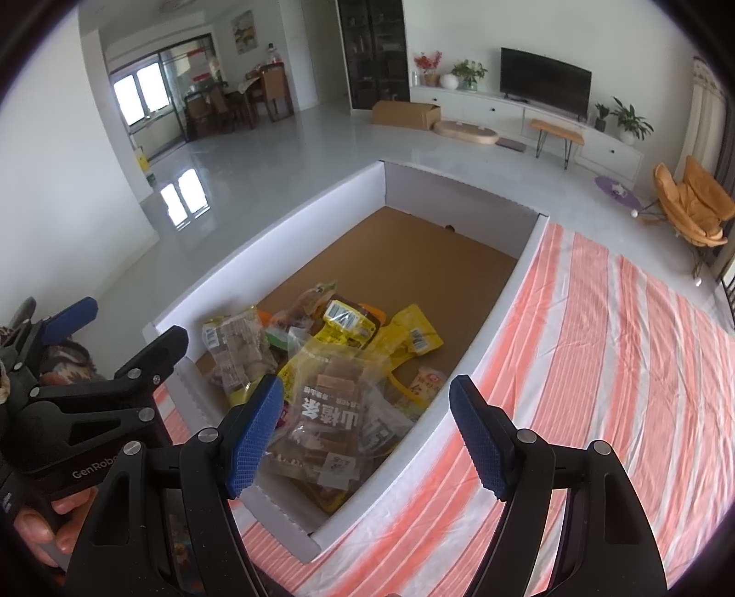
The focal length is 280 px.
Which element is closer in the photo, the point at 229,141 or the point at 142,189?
the point at 142,189

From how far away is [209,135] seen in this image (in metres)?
3.418

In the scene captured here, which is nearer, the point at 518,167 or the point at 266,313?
the point at 266,313

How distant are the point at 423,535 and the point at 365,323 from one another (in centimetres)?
22.0

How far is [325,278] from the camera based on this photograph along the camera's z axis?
408 millimetres

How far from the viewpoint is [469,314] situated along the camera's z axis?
0.344m

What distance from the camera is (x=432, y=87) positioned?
2.196 metres

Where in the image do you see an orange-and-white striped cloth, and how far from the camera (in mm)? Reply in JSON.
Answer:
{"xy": [597, 367], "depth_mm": 270}

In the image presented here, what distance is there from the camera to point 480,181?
62.45 inches

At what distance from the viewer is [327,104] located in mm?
3434

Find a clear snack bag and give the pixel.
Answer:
(330, 413)

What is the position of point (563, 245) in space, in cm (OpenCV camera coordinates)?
(36.0, -10.8, 41.4)

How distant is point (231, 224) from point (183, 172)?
1.890 meters

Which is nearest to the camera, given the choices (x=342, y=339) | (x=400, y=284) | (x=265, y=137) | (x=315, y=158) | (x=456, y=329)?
(x=342, y=339)

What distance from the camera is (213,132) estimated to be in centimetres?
341.0

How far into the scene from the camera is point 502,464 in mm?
64

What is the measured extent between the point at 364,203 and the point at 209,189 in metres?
2.313

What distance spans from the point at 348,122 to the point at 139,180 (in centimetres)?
246.9

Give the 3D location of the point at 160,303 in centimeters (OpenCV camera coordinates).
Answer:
(-119.0, -1.2, 135.4)
